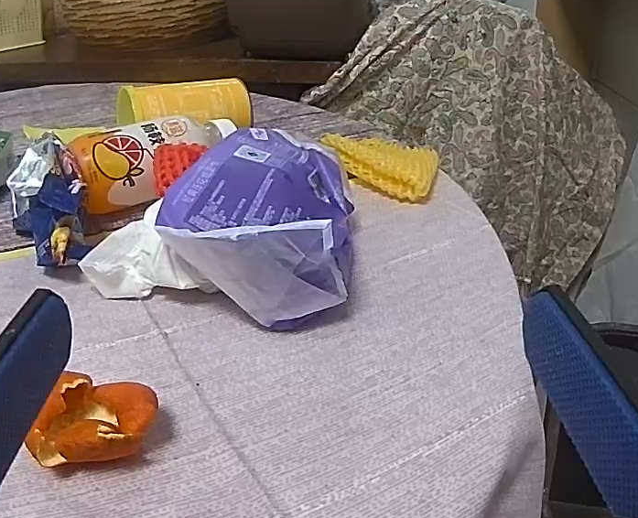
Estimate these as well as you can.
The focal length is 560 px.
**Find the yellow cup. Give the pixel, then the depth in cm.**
(186, 102), 46 cm

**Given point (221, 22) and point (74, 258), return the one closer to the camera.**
Point (74, 258).

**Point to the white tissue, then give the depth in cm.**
(131, 264), 32 cm

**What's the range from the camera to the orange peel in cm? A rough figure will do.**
About 21 cm.

